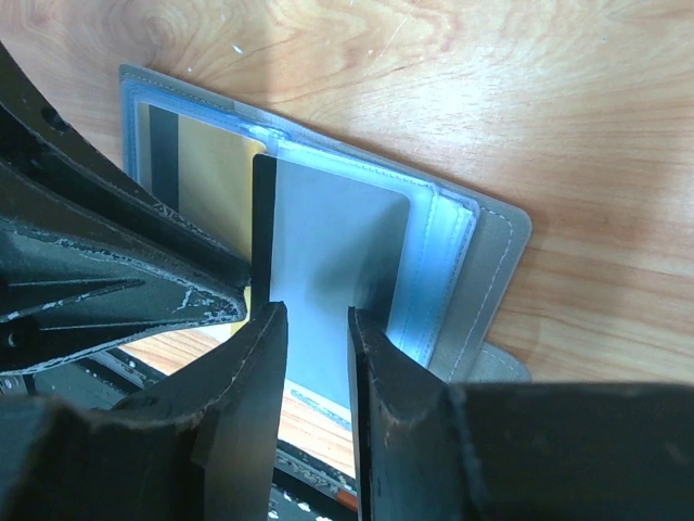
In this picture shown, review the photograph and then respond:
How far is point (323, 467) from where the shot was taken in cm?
22.0

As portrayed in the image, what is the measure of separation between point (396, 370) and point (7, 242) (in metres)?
0.116

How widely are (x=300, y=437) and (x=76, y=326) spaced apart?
101mm

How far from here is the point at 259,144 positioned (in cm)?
14.7

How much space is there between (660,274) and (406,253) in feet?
0.203

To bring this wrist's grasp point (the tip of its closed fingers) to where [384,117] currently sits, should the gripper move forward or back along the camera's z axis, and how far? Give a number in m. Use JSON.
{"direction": "back", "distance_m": 0.018}

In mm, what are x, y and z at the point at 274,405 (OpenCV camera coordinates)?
(-20, 41, 130)

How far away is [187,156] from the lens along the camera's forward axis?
16.4cm

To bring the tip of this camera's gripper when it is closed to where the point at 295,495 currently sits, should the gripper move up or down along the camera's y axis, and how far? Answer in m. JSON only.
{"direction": "down", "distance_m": 0.096}

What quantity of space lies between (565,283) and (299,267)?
80 mm

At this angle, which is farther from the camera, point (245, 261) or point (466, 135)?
point (245, 261)

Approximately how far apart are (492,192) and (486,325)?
0.123 ft

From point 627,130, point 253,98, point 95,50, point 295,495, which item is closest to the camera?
point 627,130

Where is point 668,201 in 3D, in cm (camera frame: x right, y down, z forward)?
(7.0, -1.3, 10.2)

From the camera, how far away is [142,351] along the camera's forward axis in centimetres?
25.1

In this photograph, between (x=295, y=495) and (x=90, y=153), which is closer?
(x=90, y=153)

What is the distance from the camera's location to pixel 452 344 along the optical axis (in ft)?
0.454

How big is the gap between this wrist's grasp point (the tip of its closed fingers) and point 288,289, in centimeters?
1.8

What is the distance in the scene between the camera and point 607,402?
34mm

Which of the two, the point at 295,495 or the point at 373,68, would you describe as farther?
the point at 295,495

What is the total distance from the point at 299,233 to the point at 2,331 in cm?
9.8

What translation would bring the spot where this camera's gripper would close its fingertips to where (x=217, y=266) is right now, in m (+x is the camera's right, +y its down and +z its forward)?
(-0.035, -0.015, 0.012)

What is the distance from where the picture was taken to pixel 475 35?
0.365 feet

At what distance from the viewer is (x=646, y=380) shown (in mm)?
117

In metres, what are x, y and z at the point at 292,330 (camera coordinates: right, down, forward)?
(-0.020, 0.025, 0.168)

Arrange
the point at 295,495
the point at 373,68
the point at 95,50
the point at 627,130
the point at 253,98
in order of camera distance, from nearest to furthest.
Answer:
the point at 627,130, the point at 373,68, the point at 253,98, the point at 95,50, the point at 295,495

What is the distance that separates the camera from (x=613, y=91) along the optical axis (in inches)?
3.97
